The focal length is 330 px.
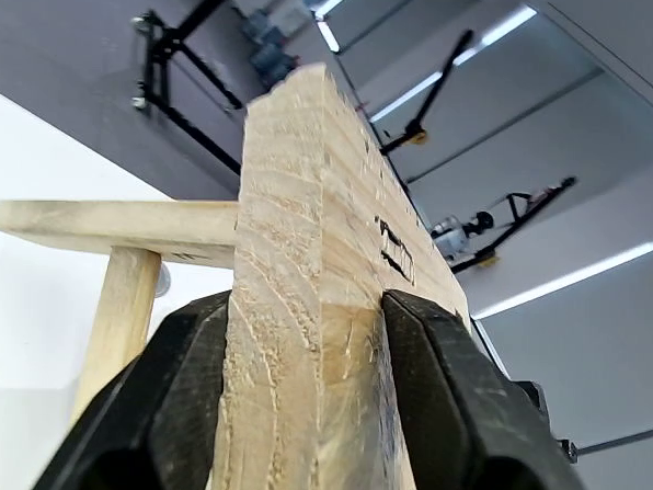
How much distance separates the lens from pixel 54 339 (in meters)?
0.238

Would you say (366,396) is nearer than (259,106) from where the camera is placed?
Yes

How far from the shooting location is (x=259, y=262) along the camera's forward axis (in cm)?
8.2

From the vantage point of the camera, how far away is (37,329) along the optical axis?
0.763 feet

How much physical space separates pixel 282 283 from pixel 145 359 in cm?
3.2

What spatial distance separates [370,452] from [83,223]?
5.39 inches

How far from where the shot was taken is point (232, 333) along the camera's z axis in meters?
0.076

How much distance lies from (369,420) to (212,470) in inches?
1.49

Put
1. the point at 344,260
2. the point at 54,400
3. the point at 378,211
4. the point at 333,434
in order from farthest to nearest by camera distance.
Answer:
the point at 54,400 > the point at 378,211 > the point at 344,260 > the point at 333,434

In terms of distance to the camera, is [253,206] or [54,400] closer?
[253,206]

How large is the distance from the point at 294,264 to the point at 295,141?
3.7 centimetres

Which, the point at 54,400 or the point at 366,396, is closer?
the point at 366,396

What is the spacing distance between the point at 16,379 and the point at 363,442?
0.827ft

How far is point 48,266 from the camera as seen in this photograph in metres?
0.261

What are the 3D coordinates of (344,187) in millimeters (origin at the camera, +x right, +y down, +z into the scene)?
(5, -17, 99)

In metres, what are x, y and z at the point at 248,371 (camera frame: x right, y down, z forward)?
(-0.017, 0.028, 0.072)

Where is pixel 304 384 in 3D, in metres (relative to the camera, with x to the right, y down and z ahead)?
(-0.005, 0.029, 0.067)

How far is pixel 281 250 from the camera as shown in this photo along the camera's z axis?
0.268 feet

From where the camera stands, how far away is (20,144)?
0.950 feet

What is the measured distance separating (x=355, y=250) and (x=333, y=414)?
4.5 cm

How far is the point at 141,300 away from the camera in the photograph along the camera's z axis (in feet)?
0.448

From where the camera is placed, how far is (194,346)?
65 millimetres

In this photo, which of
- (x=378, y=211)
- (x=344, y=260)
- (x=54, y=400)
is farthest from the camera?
(x=54, y=400)
